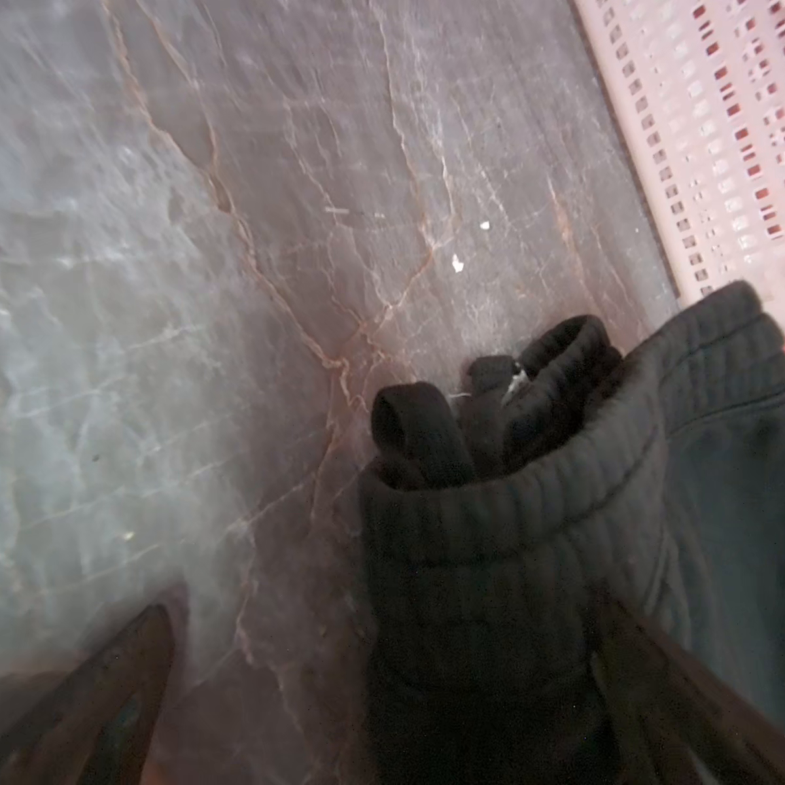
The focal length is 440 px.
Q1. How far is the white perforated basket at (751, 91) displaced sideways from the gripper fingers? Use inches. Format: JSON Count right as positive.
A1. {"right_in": 7.5}

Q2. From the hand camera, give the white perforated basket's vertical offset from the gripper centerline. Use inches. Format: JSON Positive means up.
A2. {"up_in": 4.3}

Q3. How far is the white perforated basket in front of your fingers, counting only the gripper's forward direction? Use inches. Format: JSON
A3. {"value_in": 7.7}

